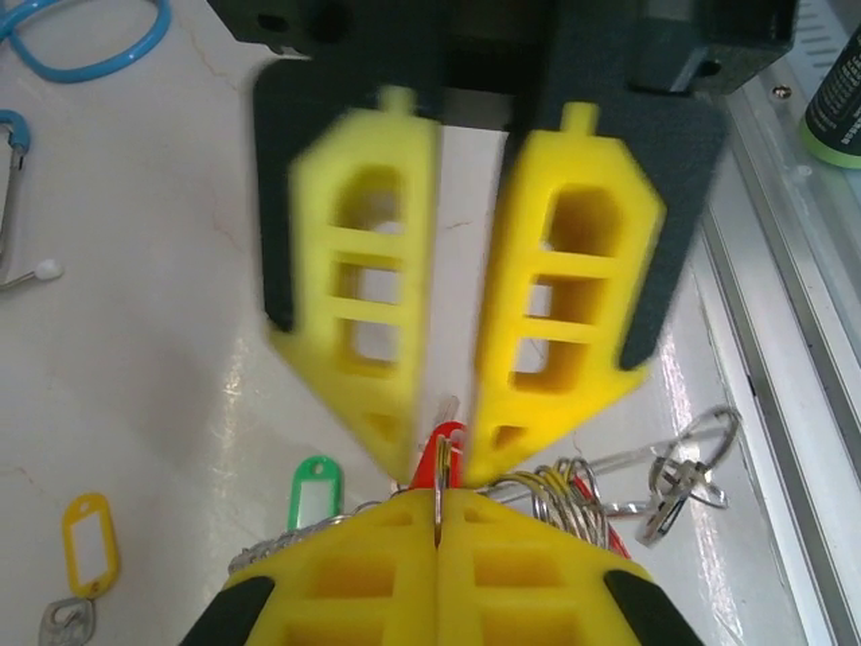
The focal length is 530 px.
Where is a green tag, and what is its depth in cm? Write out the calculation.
Location: (318, 481)
Edge pixels: (313, 524), (320, 455)
Apparent span = √((320 - 313)² + (524 - 455)²) = 69 px
True span ≈ 3.0 cm
Distance = focal length · true span / apparent span = 530 · 3.0 / 69 = 23.0 cm
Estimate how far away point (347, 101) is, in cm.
7.2
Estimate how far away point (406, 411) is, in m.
0.088
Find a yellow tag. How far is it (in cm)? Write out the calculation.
Location: (88, 528)
Edge pixels: (83, 494), (96, 596)
Apparent span = √((96 - 83)² + (596 - 494)²) = 103 px
True span ≈ 4.8 cm
Distance = focal length · true span / apparent span = 530 · 4.8 / 103 = 24.7 cm
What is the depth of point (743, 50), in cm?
8.9
